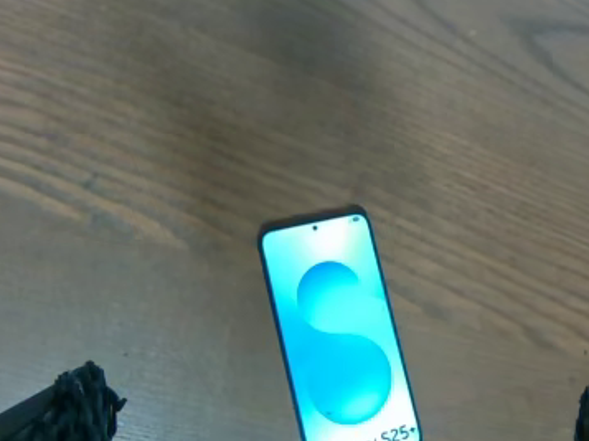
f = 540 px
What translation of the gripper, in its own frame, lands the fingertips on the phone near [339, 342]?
0.4 cm left, 14.4 cm down, 19.7 cm forward
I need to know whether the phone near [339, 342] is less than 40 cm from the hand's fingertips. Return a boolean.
True
